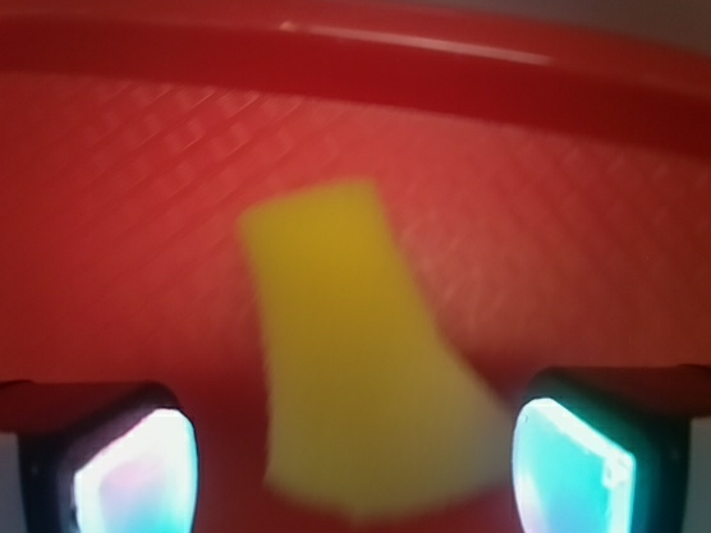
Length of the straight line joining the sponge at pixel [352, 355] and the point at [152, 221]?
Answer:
2.8 inches
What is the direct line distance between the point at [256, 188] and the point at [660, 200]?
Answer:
4.8 inches
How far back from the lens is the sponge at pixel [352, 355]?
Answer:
4.7 inches
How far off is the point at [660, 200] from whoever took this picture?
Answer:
5.0 inches
